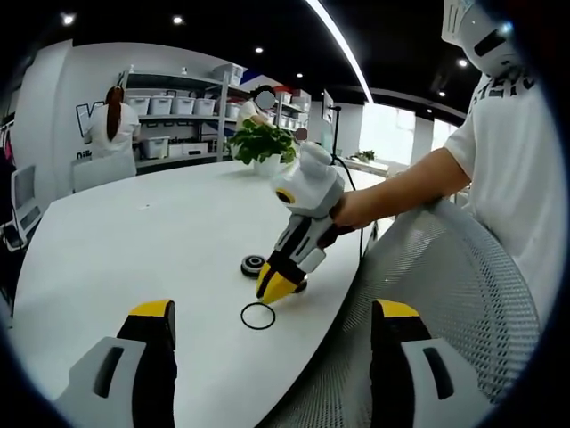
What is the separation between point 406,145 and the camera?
4405 millimetres

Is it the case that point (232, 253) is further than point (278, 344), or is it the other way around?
point (232, 253)

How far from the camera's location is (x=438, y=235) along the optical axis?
0.189 metres

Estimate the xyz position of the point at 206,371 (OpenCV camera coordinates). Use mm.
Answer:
(-76, 158, 134)

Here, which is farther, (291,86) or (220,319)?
(291,86)

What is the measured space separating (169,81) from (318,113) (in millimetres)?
4805

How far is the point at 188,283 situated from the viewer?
24.9cm

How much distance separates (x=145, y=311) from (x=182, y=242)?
30.1 cm

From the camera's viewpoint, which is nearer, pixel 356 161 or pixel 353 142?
pixel 356 161

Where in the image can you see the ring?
(258, 315)

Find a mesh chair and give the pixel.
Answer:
[444, 295]

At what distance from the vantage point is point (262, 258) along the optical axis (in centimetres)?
30.4

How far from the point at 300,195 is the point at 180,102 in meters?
2.345

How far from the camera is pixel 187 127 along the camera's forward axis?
8.181ft

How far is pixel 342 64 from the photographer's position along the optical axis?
313.9 cm

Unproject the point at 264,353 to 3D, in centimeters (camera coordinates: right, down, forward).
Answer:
(-1.8, 14.9, 16.7)

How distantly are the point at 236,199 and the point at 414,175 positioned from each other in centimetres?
51.9

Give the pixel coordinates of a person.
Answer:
[114,116]

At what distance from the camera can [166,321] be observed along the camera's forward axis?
0.075 metres

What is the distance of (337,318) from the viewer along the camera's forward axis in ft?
0.787
